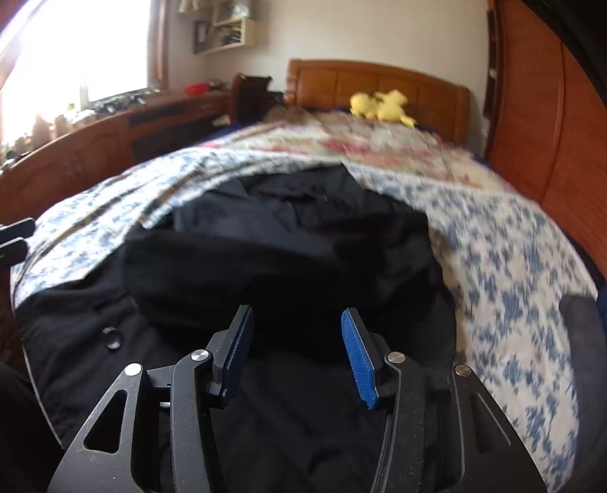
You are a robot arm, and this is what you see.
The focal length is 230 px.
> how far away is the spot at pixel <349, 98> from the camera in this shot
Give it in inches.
approximately 57.3 in
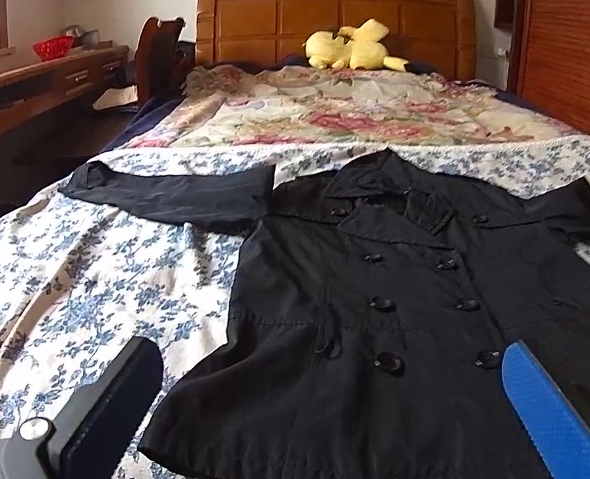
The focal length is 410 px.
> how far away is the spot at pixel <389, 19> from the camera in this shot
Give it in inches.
approximately 71.4 in
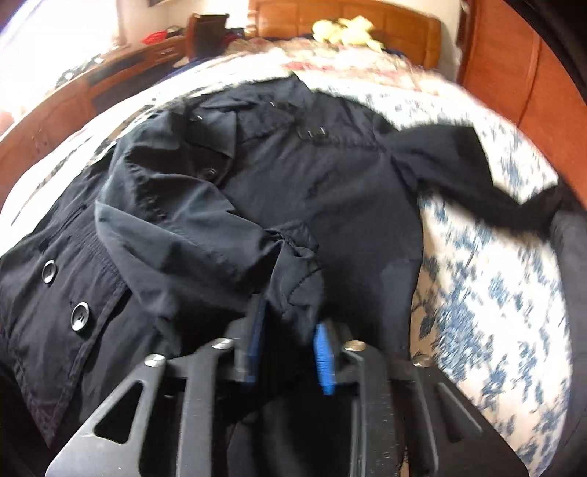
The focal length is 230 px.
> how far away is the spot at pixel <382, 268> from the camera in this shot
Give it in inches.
approximately 5.7 in
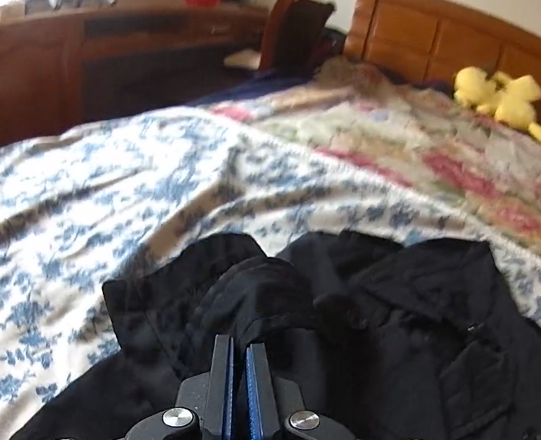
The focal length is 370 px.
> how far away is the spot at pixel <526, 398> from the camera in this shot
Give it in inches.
approximately 10.5 in
